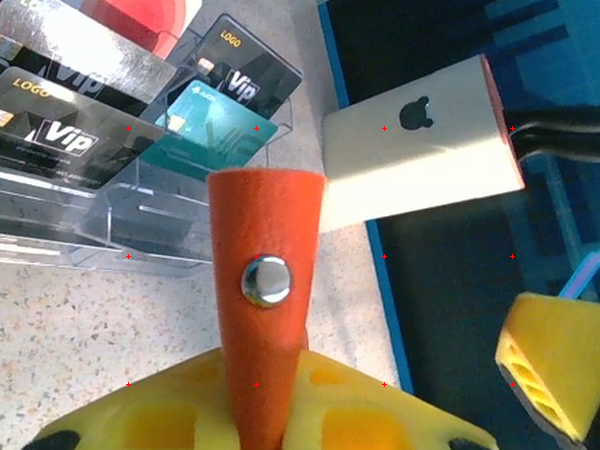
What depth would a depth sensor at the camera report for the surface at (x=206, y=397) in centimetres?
7.3

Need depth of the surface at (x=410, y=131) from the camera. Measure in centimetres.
59.6

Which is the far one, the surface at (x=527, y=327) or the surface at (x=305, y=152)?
surface at (x=305, y=152)

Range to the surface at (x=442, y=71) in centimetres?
60.2

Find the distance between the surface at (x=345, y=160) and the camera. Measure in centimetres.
62.9

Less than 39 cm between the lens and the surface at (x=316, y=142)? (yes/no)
no

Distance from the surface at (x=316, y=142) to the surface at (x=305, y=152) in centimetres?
4.4

